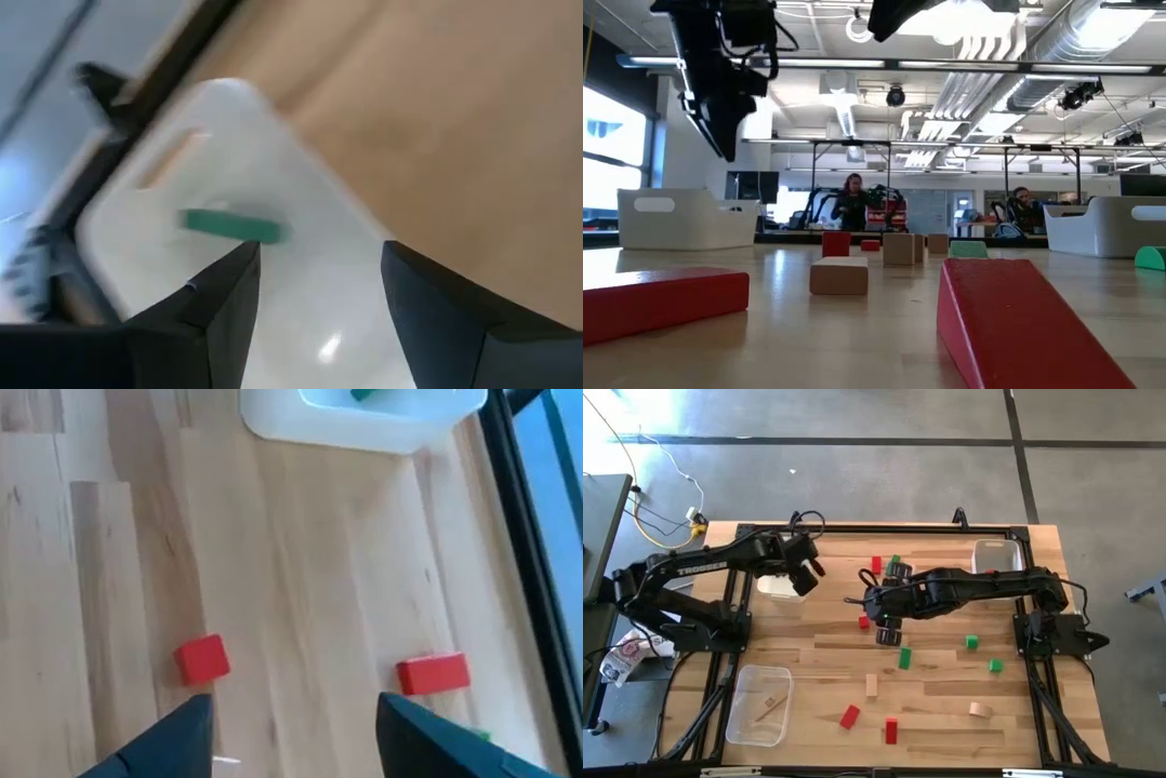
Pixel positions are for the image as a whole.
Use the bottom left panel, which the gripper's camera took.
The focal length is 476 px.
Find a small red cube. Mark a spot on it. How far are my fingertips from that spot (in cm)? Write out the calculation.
Where the fingertips would meet: pixel (302, 711), depth ≈ 10.9 cm
Small red cube: pixel (204, 660), depth ≈ 32.7 cm
Forward = object depth − fingertip depth = 32.7 − 10.9 = 21.8 cm
Right of the fingertips ≈ -4.7 cm
Down from the fingertips ≈ 0.2 cm
Total distance = √(forward² + right² + down²) = √(21.8² + (-4.7)² + 0.2²) = 22.3 cm
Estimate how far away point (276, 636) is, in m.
0.38
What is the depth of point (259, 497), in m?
0.40
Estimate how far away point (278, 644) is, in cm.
37.8
